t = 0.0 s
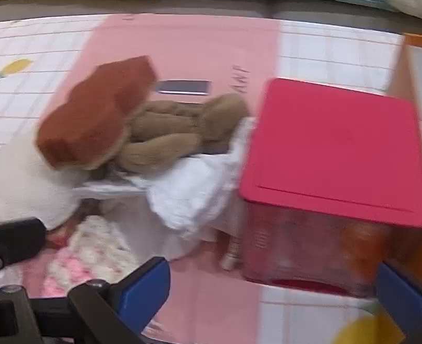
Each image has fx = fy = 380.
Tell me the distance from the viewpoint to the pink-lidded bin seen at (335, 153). around 24.6 cm
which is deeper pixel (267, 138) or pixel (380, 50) pixel (380, 50)
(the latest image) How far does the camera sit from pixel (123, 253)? around 29.7 cm
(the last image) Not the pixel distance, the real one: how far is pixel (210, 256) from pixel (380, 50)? around 38.9 cm
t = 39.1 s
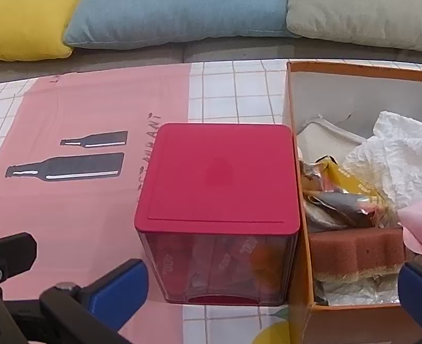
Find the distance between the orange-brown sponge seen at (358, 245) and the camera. around 26.3 cm
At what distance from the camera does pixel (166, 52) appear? around 72.7 cm
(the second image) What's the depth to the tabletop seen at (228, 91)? around 58.6 cm
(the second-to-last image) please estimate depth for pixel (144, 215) around 32.3 cm
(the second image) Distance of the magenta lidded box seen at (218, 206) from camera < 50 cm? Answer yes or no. yes
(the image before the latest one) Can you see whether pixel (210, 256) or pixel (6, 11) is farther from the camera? pixel (6, 11)
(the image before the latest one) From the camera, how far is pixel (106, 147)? around 29.1 cm
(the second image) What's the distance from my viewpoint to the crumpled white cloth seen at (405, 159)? around 35.9 cm
